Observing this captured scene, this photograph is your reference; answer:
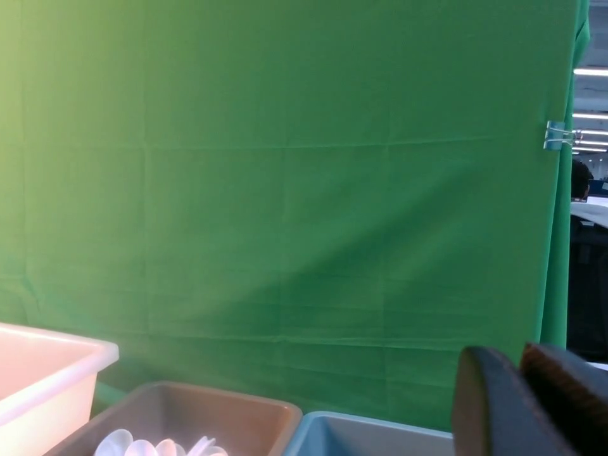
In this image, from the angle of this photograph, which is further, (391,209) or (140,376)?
(140,376)

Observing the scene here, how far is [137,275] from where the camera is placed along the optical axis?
2.558ft

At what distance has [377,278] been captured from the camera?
69.9 centimetres

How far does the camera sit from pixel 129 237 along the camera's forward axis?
2.538 feet

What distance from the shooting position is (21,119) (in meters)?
0.790

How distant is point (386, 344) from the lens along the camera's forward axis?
2.331 feet

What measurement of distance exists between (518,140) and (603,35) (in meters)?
4.930

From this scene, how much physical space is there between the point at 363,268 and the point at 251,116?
0.761ft

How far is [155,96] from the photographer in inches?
28.91

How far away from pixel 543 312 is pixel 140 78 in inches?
22.34

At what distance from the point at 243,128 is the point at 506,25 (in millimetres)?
319

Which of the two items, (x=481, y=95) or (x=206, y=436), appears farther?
(x=206, y=436)

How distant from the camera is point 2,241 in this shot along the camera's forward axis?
2.718 ft

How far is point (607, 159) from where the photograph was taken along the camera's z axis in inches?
183.99

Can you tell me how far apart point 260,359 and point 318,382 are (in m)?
0.081

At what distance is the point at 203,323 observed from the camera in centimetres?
76.8

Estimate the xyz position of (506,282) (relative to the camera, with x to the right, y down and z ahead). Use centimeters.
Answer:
(23.3, 6.3, 66.1)

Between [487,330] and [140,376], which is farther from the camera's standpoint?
[140,376]

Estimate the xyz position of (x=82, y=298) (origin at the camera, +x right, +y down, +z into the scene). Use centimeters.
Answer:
(-31.2, 9.9, 80.8)

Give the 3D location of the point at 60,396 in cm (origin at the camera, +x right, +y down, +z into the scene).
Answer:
(-28.7, 19.9, 67.6)

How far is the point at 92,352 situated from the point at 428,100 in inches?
20.85
